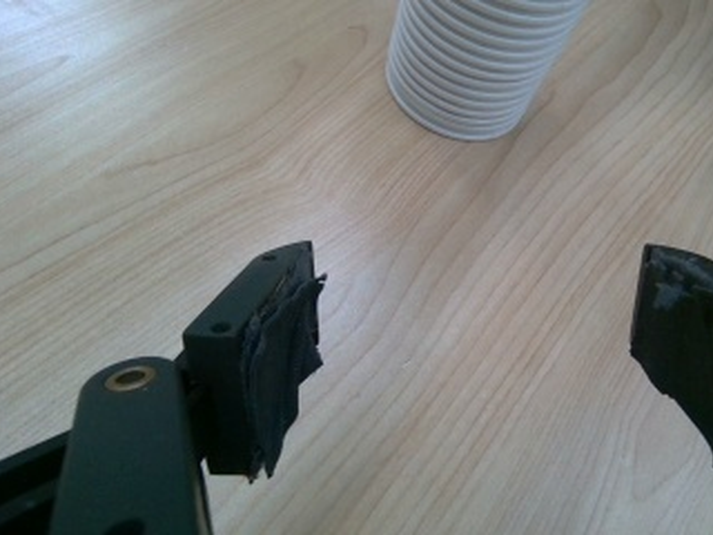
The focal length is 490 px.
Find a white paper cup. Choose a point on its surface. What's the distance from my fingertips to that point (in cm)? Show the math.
Where the fingertips would meet: at (468, 299), depth ~ 11.4 cm
White paper cup: at (475, 50), depth ~ 18.3 cm
Forward = object depth - fingertip depth = 18.3 - 11.4 = 6.9 cm
Right of the fingertips ~ 0.9 cm
Down from the fingertips ~ -9.0 cm
Distance = sqrt(forward**2 + right**2 + down**2) = sqrt(6.9**2 + 0.9**2 + (-9.0)**2) = 11.4 cm
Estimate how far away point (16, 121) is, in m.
0.181
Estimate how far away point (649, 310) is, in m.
0.101
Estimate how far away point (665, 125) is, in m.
0.265
